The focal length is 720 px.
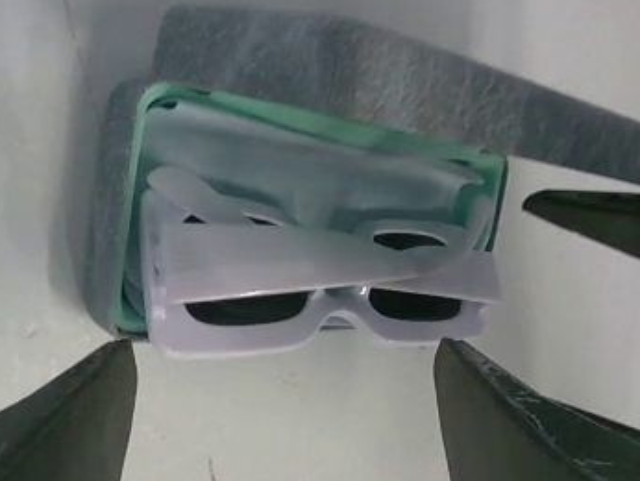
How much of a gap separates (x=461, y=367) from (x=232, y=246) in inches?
3.11

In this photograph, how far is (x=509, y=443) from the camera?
0.100 meters

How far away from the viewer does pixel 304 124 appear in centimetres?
22.1

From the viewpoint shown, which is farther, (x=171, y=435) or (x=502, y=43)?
(x=502, y=43)

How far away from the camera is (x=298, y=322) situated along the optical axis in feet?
0.701

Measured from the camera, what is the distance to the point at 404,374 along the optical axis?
0.956 ft

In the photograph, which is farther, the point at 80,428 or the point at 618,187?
the point at 618,187

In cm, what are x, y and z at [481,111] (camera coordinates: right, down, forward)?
(3.4, -2.7, 15.3)

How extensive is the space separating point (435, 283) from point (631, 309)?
24.2 cm

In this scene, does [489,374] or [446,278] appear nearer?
[489,374]

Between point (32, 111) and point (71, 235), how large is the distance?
33 millimetres

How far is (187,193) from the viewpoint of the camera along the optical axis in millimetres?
195

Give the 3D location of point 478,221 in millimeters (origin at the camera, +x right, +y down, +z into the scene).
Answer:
(58, -7, 272)

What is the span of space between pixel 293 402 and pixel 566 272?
18.1cm

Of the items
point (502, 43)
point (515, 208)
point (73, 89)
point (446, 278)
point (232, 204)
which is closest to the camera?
point (73, 89)

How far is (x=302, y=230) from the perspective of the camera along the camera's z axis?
0.206 m

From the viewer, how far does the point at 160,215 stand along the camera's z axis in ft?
0.611

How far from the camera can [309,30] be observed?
5.12 inches

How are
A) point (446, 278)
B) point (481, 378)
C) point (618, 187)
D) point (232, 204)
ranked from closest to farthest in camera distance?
point (481, 378) < point (232, 204) < point (446, 278) < point (618, 187)

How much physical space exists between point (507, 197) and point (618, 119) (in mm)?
122

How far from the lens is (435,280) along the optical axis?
0.237 m

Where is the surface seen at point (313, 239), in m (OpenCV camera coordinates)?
(-0.002, 0.000, 0.205)
